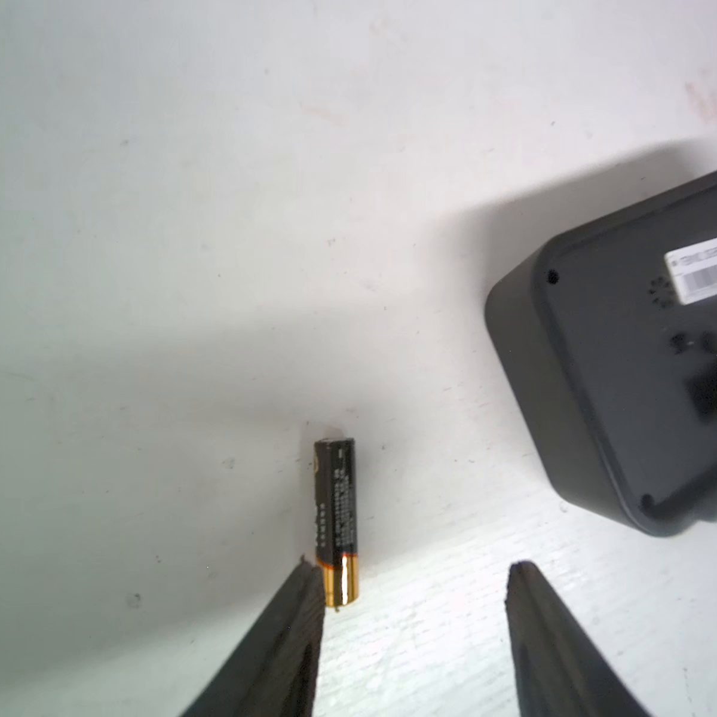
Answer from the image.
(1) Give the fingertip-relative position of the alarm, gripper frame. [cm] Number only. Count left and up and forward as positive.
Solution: [-9.8, 2.4, 6.8]
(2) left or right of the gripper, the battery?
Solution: left
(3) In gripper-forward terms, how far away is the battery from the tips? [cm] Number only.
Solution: 3.1
